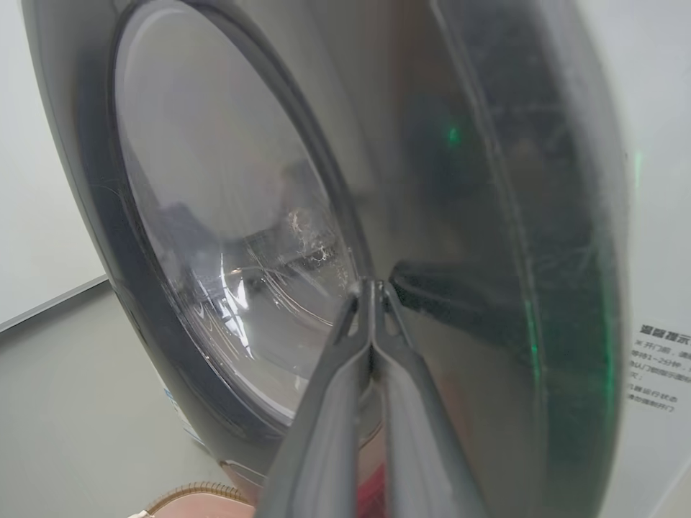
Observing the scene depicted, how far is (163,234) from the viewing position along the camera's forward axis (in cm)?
35.0

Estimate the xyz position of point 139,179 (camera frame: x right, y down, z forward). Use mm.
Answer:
(-187, -72, 329)

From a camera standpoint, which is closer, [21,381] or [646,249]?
[646,249]

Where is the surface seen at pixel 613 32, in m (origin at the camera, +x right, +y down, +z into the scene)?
(0.099, -0.084, 0.129)

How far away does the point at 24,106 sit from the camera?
2.607 feet

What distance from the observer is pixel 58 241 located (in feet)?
3.010

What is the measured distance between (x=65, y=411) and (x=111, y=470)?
0.695ft

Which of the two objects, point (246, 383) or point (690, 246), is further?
point (246, 383)

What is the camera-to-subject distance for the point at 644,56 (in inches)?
4.85

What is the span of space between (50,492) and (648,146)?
826mm

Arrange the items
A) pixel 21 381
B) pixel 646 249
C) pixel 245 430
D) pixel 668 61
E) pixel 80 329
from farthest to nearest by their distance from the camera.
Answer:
pixel 80 329 > pixel 21 381 > pixel 245 430 > pixel 646 249 > pixel 668 61

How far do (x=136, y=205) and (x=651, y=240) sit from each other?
386mm

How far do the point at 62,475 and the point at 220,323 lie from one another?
498 mm

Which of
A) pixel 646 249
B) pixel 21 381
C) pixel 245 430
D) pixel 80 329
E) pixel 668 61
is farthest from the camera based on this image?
pixel 80 329

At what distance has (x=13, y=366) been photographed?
812 mm

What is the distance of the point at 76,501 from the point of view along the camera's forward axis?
51.7 centimetres

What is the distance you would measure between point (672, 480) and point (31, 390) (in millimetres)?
1042

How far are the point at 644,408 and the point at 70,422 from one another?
34.41 inches

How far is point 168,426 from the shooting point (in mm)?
642

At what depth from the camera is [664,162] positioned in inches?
5.10

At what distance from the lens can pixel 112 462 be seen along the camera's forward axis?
579 millimetres

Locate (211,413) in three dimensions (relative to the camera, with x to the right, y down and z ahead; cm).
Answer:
(-13.1, 15.0, 33.6)
